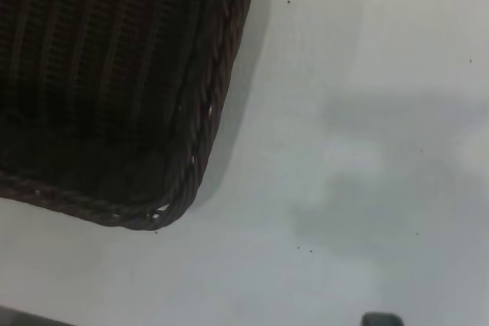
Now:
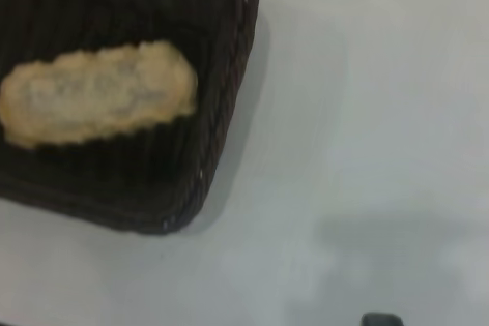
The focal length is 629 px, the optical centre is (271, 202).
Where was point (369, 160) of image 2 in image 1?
[385, 126]
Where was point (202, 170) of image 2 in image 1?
[194, 155]
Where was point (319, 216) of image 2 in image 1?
[328, 189]
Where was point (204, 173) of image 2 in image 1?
[196, 159]
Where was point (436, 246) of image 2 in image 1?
[458, 221]
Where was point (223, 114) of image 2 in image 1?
[217, 90]
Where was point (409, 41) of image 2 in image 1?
out of view
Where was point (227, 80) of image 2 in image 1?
[221, 48]
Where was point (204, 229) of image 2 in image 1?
[201, 203]
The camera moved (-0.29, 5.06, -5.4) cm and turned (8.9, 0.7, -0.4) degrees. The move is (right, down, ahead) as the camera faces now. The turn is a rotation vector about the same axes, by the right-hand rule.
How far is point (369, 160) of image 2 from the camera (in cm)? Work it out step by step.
Match in image 1: (385, 126)
Lens distortion: small
Corrected for the turn = (385, 126) rotated by (-8.9, -0.7, 0.4) degrees = (377, 225)
Disparity in y = 225 - 160 = 65 px
Pixels from centre = 225 - 202 = 23 px
Depth = (focal length * move down - pixels from centre * move ahead) / disparity = (629 * 5.06 - 23 * (-5.4)) / 65 = (3182.74 - (-124.2)) / 65 = 3306.94 / 65 = 50.9 cm
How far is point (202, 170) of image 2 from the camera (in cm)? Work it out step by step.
Match in image 1: (194, 155)
Lens distortion: small
Corrected for the turn = (194, 155) rotated by (-8.9, -0.7, 0.4) degrees = (186, 252)
Disparity in y = 252 - 170 = 82 px
Pixels from centre = 252 - 202 = 50 px
Depth = (focal length * move down - pixels from centre * move ahead) / disparity = (629 * 5.06 - 50 * (-5.4)) / 82 = (3182.74 - (-270)) / 82 = 3452.74 / 82 = 42.1 cm
